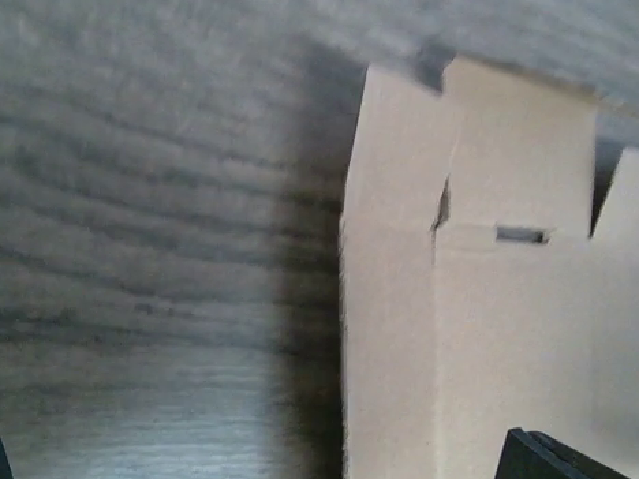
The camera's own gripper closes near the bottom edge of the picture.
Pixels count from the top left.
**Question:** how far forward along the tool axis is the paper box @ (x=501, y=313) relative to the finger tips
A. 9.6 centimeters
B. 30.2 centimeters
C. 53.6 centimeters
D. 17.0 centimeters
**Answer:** A

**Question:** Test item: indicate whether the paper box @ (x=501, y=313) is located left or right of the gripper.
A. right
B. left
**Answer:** A

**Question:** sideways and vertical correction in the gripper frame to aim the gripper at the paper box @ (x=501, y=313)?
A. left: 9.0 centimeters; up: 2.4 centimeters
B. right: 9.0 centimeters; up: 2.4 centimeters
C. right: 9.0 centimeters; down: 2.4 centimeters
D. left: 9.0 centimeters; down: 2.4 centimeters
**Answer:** C

